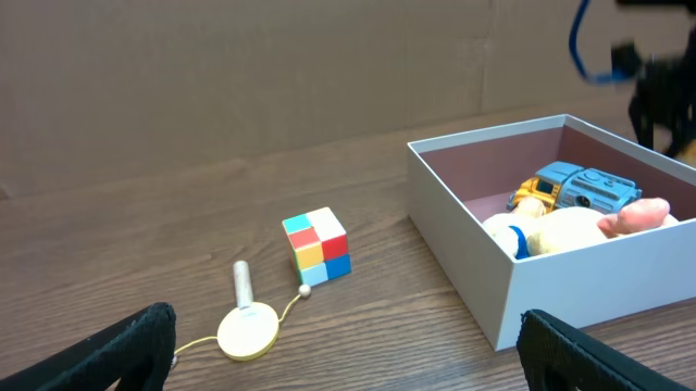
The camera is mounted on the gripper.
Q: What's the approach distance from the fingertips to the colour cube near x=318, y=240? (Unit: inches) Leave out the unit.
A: 7.7
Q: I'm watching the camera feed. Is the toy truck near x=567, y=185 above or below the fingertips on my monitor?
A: Above.
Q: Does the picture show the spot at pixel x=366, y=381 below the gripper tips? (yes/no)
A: Yes.
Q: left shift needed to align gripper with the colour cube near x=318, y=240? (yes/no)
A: Yes.
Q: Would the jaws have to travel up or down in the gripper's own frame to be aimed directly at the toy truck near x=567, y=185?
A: down
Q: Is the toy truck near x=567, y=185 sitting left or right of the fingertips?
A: right
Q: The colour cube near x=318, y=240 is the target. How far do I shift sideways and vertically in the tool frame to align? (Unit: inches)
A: 1.1 to the left, 4.0 down
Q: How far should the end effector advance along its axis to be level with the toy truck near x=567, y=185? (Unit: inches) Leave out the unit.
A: 8.8
